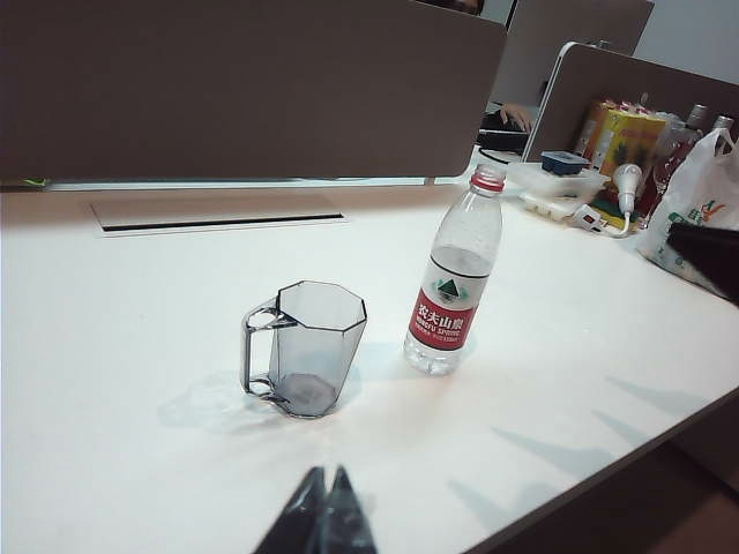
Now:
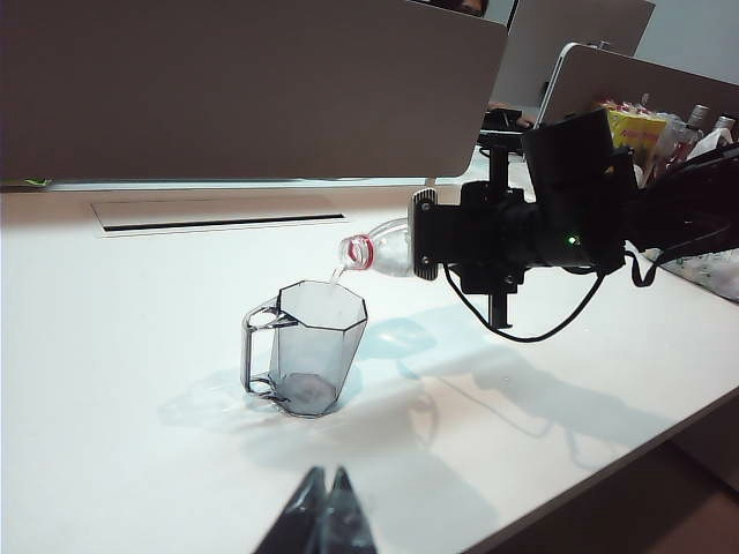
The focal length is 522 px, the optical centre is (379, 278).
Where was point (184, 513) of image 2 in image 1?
[183, 514]
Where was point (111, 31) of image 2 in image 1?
[110, 31]
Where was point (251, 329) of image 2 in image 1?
[250, 330]
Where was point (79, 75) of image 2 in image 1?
[77, 75]
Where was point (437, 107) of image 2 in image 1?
[436, 107]
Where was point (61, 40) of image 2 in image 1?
[60, 40]
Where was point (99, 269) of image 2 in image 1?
[98, 269]
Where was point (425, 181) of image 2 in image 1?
[424, 181]
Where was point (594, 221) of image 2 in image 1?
moved
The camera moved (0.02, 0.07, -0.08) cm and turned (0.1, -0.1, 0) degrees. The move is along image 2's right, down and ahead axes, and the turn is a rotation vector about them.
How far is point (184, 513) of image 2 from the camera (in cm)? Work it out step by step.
Same point in image 1: (183, 514)
Lens distortion: small
Corrected for the turn = (183, 514) rotated by (-0.1, 0.1, 0) degrees = (184, 515)
Parallax in y = 515 − 513 = 2 px, too small to triangulate
Depth by eye ≈ 37.5 cm
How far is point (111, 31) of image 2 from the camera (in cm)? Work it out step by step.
Same point in image 1: (110, 31)
Lens distortion: small
Corrected for the turn = (110, 31) rotated by (-0.1, 0.1, 0) degrees = (111, 32)
Parallax in y = 32 − 31 = 1 px, too small to triangulate
Depth by eye ≈ 69.6 cm
